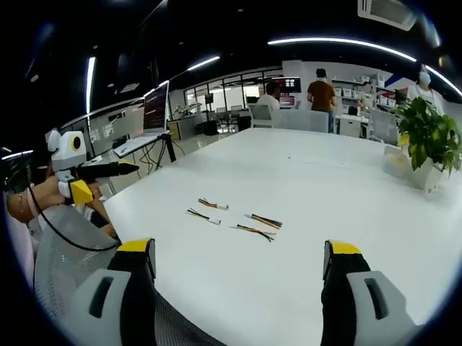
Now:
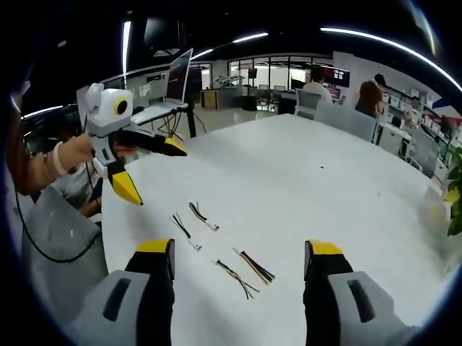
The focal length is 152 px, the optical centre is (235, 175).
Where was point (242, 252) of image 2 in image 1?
[253, 215]
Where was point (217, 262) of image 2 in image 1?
[237, 226]
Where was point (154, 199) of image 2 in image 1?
[165, 204]
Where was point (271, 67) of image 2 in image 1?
[225, 89]
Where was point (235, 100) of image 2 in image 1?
[197, 127]
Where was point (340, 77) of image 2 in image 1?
[291, 85]
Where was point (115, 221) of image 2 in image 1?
[133, 229]
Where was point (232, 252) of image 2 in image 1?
[245, 217]
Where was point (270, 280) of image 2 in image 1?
[280, 226]
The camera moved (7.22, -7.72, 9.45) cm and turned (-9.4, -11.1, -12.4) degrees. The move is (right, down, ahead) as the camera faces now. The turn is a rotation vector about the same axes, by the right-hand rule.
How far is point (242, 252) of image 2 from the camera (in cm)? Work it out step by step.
Same point in image 1: (253, 215)
Lens distortion: too large to triangulate
Depth by eye ≈ 22.2 cm
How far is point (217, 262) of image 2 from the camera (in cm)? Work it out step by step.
Same point in image 1: (237, 226)
Lens distortion: too large to triangulate
Depth by eye ≈ 20.9 cm
